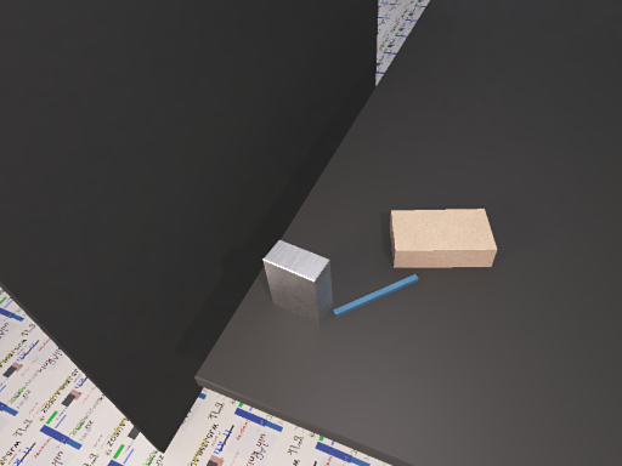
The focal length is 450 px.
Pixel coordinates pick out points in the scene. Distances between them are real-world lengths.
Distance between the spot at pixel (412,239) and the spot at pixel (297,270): 22 centimeters
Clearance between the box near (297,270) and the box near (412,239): 13 centimeters
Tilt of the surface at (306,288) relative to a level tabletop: 90°
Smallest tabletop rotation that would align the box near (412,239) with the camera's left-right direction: 3°
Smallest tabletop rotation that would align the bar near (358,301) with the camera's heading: 70°
